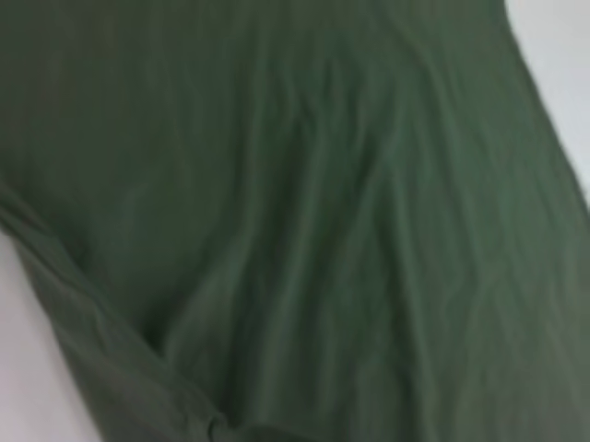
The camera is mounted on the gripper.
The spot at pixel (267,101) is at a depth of 39.3 cm.
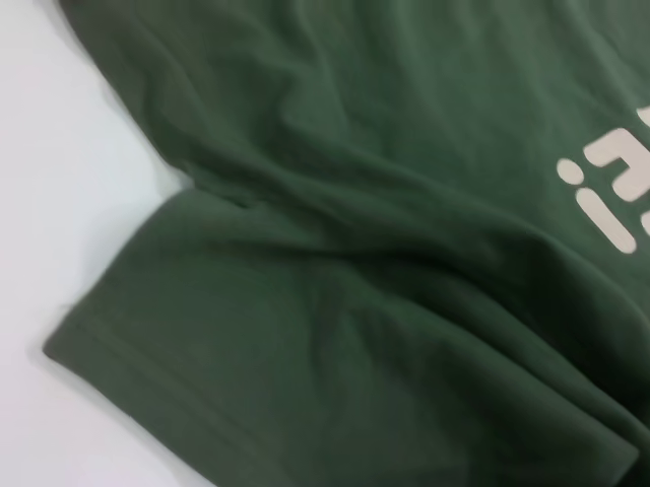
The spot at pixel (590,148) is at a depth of 29.9 cm.
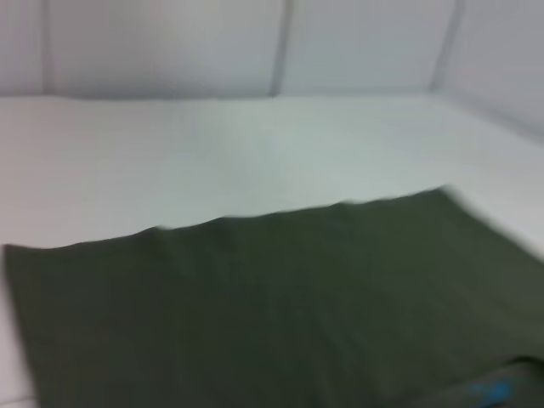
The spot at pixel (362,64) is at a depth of 106.0 cm.
